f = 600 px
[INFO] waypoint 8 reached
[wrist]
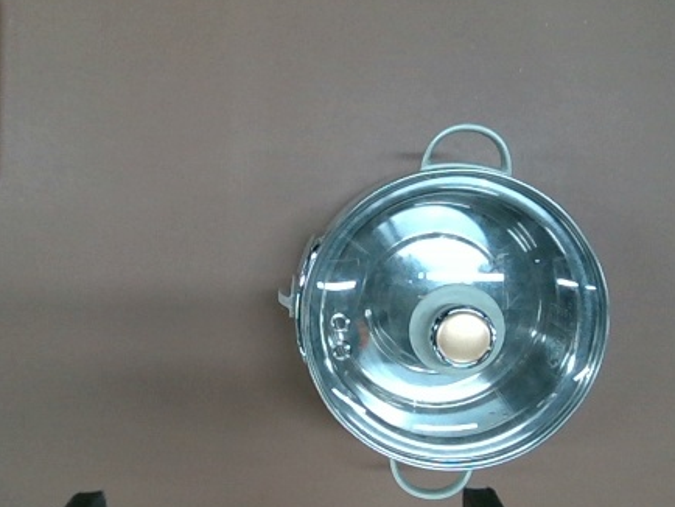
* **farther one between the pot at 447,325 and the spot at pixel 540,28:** the spot at pixel 540,28
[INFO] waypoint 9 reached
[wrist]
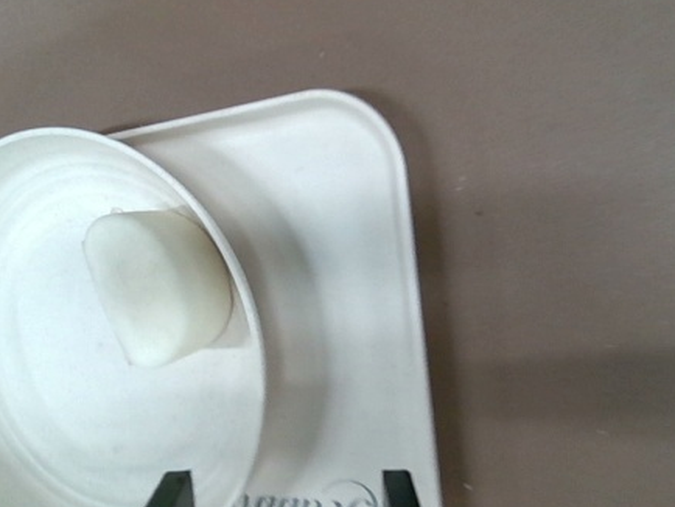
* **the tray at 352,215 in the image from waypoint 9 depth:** 23 cm
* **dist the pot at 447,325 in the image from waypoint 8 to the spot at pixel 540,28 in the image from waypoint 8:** 33 cm
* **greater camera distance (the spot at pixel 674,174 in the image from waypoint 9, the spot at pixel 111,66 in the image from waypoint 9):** the spot at pixel 111,66 in the image from waypoint 9
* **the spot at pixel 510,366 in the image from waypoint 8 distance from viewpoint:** 53 cm
